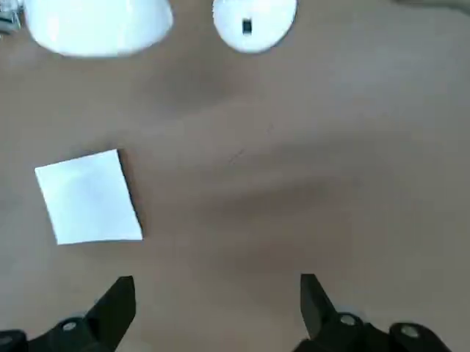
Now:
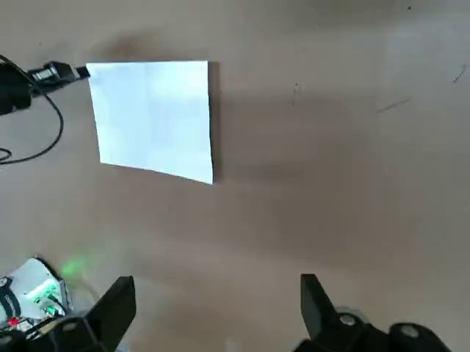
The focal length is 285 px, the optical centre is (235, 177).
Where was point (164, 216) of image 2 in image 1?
[114, 278]
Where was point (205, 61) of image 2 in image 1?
[115, 150]
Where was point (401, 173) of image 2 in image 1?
[261, 197]
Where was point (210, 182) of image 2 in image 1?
[140, 239]
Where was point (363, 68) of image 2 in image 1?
[212, 132]
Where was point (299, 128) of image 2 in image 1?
[187, 182]
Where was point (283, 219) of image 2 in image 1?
[199, 254]
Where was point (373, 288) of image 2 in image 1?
[279, 293]
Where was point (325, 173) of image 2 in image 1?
[215, 210]
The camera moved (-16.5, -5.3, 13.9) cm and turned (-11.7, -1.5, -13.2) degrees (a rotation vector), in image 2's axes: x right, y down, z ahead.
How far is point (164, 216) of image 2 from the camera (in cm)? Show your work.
In image 1: (114, 278)
Lens distortion: small
Corrected for the turn = (114, 278) rotated by (11.7, 1.5, 13.2) degrees = (115, 188)
Disparity in x = 115 - 164 = -49 px
Pixels from centre = 115 - 235 = -120 px
Depth = (focal length × move right - pixels from centre × move ahead) / disparity = (285 × (-16.5) - (-120) × 13.9) / (-49) = (-4702.5 - (-1668)) / (-49) = -3034.5 / (-49) = 61.9 cm
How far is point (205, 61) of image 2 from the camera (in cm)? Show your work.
In image 1: (115, 150)
Lens distortion: small
Corrected for the turn = (115, 150) rotated by (11.7, 1.5, 13.2) degrees = (134, 63)
Disparity in x = 134 - 205 = -71 px
Pixels from centre = 134 - 235 = -101 px
Depth = (focal length × move right - pixels from centre × move ahead) / disparity = (285 × (-16.5) - (-101) × 13.9) / (-71) = (-4702.5 - (-1403.9)) / (-71) = -3298.6 / (-71) = 46.5 cm
